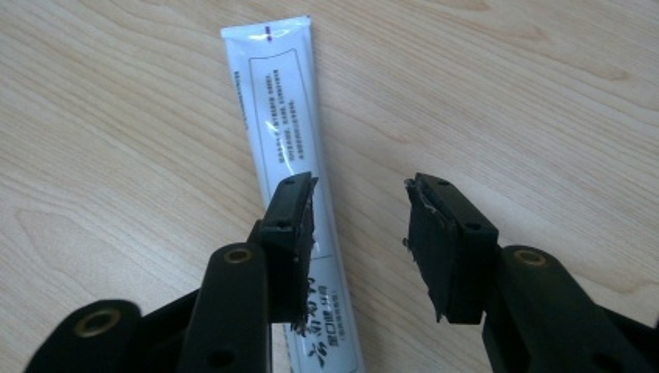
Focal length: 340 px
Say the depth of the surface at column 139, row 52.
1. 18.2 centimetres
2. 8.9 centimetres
1.

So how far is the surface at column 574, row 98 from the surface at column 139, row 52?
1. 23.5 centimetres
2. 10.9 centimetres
1.

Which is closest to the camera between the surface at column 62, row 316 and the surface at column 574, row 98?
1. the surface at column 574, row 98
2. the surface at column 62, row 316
2.

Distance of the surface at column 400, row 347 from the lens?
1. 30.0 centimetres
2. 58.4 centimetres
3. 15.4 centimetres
3.

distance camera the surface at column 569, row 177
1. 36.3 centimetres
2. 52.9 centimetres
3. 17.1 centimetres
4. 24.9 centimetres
3.

